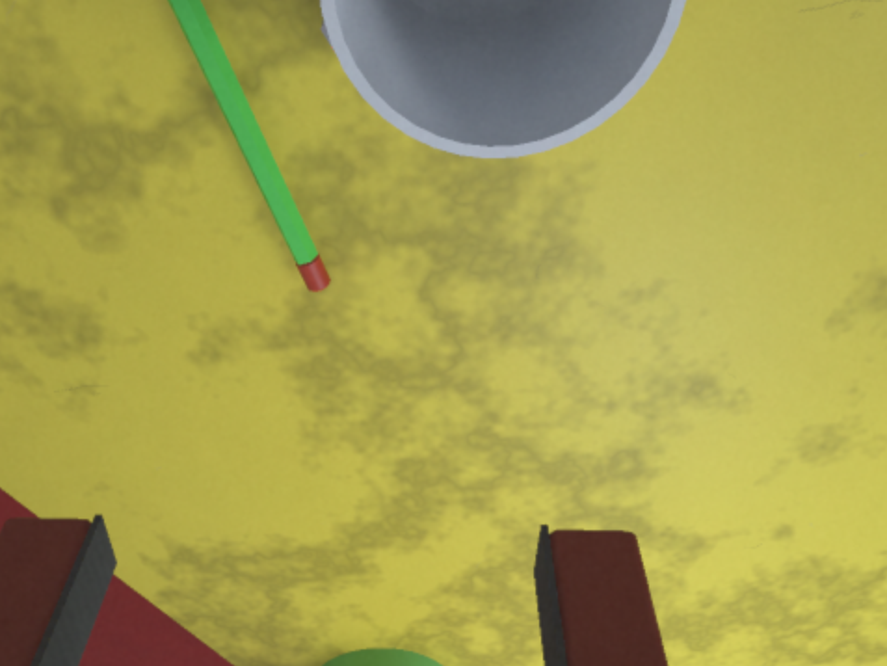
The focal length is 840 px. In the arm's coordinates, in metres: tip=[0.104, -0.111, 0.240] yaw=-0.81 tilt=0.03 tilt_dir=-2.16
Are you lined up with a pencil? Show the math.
Pencil: at (235, 106)
Where the gripper would land: (382, 58)
Error right in the picture ≈ -0.048 m
Error up in the picture ≈ -0.013 m
Picture right, in the arm's axes = (cos(yaw), sin(yaw)) = (cos(-0.81), sin(-0.81)) = (0.689, -0.724)
Picture up, in the arm's axes = (-sin(yaw), cos(yaw)) = (0.724, 0.689)
Move = error right · picture right + error up · picture up = -0.048 · (0.689, -0.724) + (-0.013) · (0.724, 0.689) = (-0.042, 0.026) m
Goal = tip + move = (0.104, -0.111) + (-0.042, 0.026) = (0.062, -0.085) m
Length of the move = √((-0.042)² + 0.026²) = 0.049 m
Lined up (within 0.02 m)? 0.049 ≥ 0.02, so no
